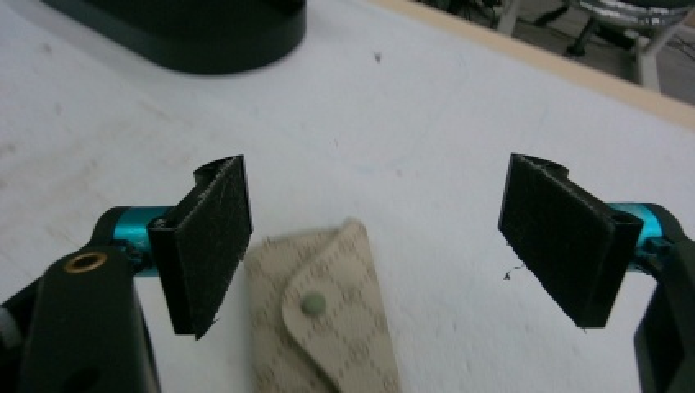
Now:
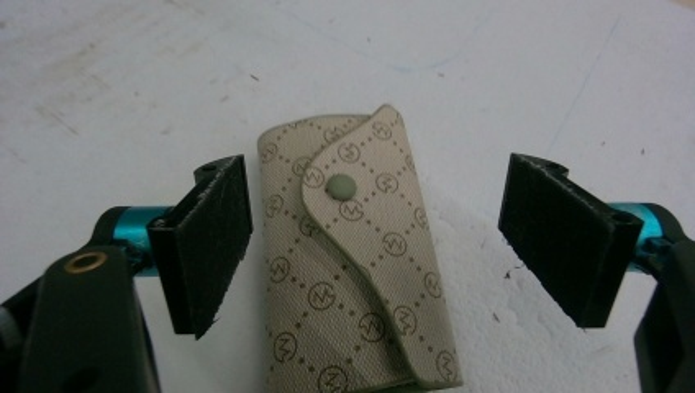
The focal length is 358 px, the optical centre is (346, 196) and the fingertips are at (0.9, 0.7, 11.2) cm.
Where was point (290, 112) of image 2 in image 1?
[271, 218]
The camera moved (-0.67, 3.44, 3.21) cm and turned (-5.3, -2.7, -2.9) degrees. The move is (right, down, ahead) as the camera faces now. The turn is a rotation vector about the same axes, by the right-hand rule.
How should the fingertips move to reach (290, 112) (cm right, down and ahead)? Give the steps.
Same point in image 1: (271, 218)
Lens distortion: small
With the camera's turn undone = (271, 218) rotated by (5.3, 2.7, 2.9) degrees = (288, 181)
Disparity in y = 181 - 112 = 69 px
Pixels from centre = 181 - 196 = -15 px
Depth = (focal length * move down - pixels from centre * move ahead) / disparity = (358 * 3.44 - (-15) * 3.21) / 69 = (1231.52 - (-48.15)) / 69 = 1279.67 / 69 = 18.5 cm
Right of the camera = (x - centre x) * depth / focal length = (290 - 346) * 18.5 / 358 = -2.9 cm
Down from the camera = (y - centre y) * depth / focal length = (112 - 196) * 18.5 / 358 = -4.3 cm
Offset = (right, down, depth) - fingertips = (-2.9, -4.3, 18.5) - (0.9, 0.7, 11.2) = (-3.8, -5.0, 7.3) cm
Between the fingers? no
